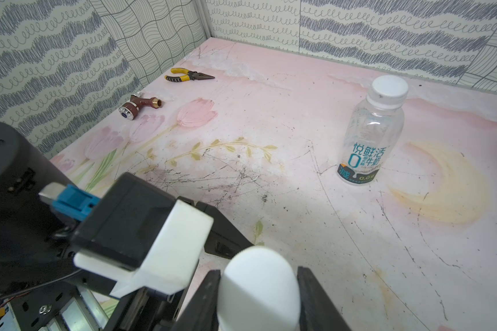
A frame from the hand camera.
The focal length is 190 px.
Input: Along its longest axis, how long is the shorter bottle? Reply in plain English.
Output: My estimate is 15.6 centimeters.
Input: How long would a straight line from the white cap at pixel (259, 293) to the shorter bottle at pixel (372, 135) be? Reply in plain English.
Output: Best guess: 24.0 centimeters.
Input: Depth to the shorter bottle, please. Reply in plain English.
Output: It's 25.1 centimeters away.
